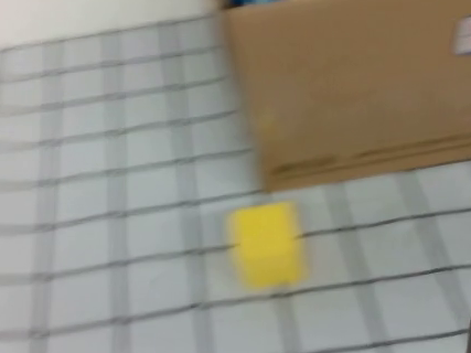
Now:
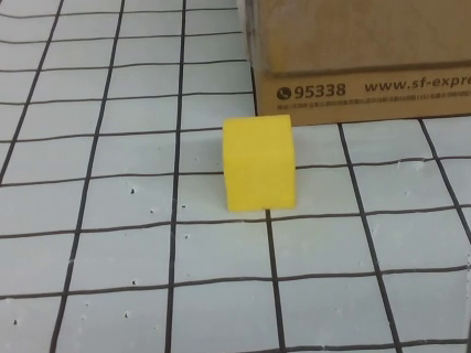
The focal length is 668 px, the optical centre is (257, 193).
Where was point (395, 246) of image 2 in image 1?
[398, 314]
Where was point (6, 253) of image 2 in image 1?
[63, 350]
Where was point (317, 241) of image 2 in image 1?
[325, 314]
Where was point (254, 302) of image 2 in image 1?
out of view
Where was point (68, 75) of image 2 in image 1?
[86, 146]
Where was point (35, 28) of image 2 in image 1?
[46, 91]
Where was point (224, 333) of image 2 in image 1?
out of view
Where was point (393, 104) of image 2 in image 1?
[383, 163]
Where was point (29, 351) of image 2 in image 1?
out of view
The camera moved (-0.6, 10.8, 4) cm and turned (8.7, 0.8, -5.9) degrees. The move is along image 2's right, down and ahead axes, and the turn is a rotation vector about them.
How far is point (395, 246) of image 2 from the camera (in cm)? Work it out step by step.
In image 1: (398, 314)
Lens distortion: small
Without the rotation = (398, 314) rotated by (-8.7, -0.8, 5.9) degrees = (375, 436)
Disparity in y = 436 - 246 = 190 px
Pixels from centre = 436 - 193 = 243 px
Depth = (focal length · move down - pixels from centre · move ahead) / disparity = (668 · 10.8 - 243 · 4) / 190 = (7214.4 - 972) / 190 = 6242.4 / 190 = 32.9 cm
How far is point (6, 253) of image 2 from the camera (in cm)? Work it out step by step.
In image 1: (63, 350)
Lens distortion: small
Without the rotation = (63, 350) rotated by (-8.7, -0.8, 5.9) degrees = (22, 440)
Disparity in y = 440 - 253 = 187 px
Pixels from centre = 440 - 193 = 247 px
Depth = (focal length · move down - pixels from centre · move ahead) / disparity = (668 · 10.8 - 247 · 4) / 187 = (7214.4 - 988) / 187 = 6226.4 / 187 = 33.3 cm
